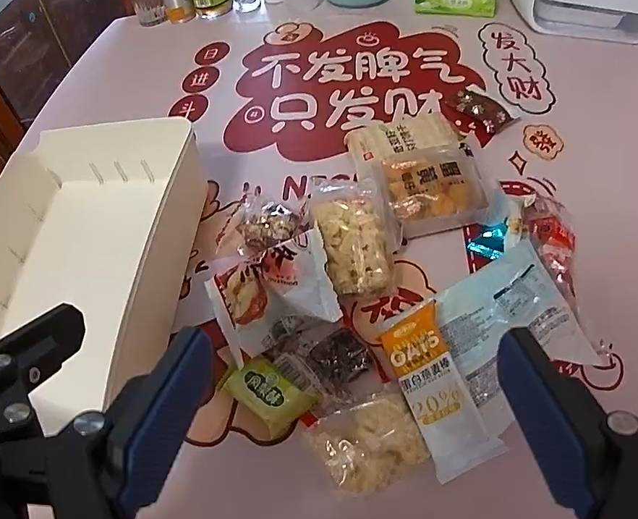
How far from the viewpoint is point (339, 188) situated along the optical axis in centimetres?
41.9

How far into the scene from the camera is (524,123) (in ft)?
1.506

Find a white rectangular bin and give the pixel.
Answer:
(79, 237)

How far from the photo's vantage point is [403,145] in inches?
17.44

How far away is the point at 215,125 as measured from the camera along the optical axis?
20.30 inches

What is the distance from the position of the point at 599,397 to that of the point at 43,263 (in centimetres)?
56.8

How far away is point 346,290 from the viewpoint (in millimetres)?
360

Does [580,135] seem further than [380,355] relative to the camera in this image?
Yes

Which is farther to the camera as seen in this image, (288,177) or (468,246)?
(288,177)

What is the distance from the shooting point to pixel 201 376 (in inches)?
4.47

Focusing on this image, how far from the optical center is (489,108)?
45.3 cm

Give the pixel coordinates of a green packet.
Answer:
(270,385)

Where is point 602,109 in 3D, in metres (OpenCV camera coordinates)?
(0.361, -0.185, 0.458)

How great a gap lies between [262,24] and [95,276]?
46.9cm

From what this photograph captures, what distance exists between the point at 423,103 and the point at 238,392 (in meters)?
0.380

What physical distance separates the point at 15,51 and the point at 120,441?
1.225 meters

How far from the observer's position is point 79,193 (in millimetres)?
482

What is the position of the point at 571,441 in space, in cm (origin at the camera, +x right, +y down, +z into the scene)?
(4.9, 3.8, 7.3)

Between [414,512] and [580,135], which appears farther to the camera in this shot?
[580,135]
